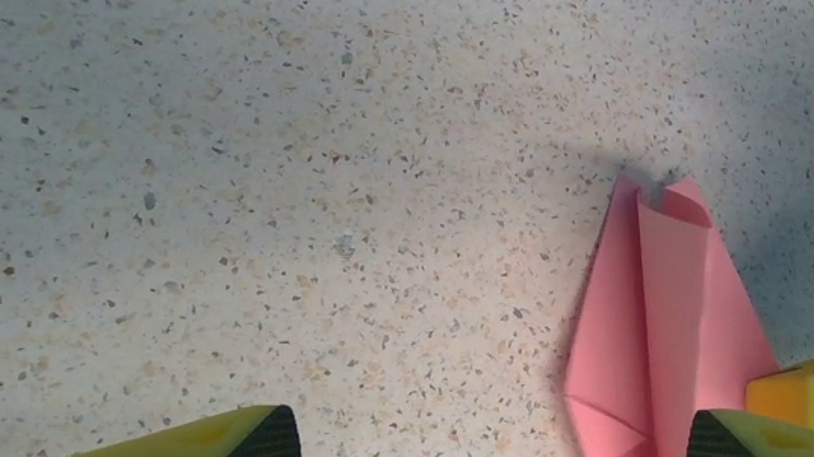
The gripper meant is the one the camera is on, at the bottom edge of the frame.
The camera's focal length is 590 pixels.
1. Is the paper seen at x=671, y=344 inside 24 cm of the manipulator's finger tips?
Yes.
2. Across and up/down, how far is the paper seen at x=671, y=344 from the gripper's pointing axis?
Right 7.4 cm, down 8.3 cm.
